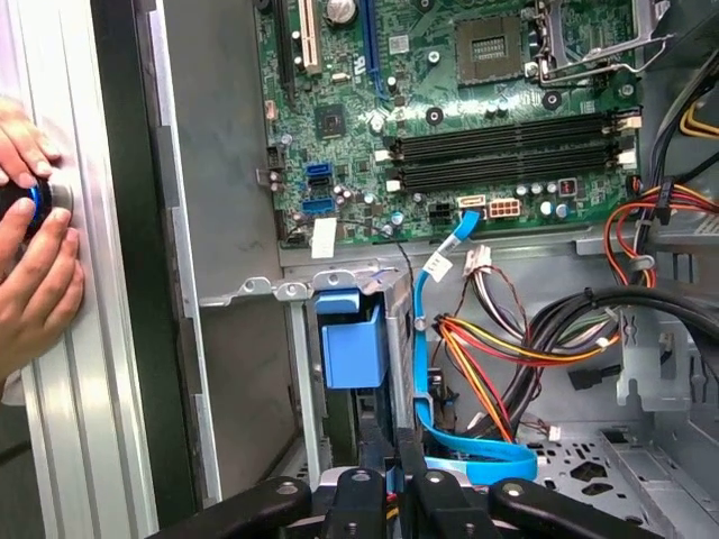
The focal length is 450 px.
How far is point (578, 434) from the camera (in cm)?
31.4
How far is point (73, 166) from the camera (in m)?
0.380
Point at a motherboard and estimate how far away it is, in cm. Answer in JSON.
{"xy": [416, 112], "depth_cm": 30.4}
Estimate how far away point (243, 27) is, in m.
0.304
